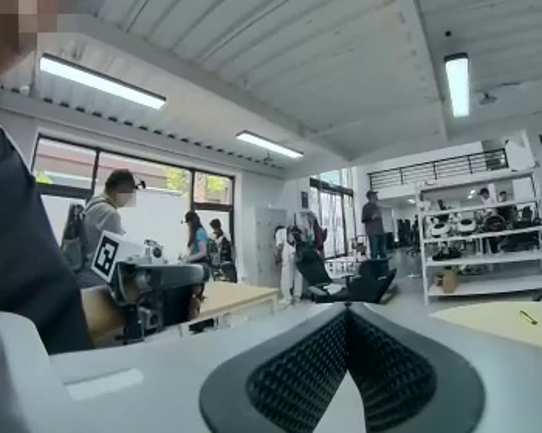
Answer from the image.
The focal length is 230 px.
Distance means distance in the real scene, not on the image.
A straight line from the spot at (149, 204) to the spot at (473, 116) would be 18.5 feet long.
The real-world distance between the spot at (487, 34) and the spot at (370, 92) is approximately 4.7 feet.
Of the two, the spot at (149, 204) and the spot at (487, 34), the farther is the spot at (149, 204).
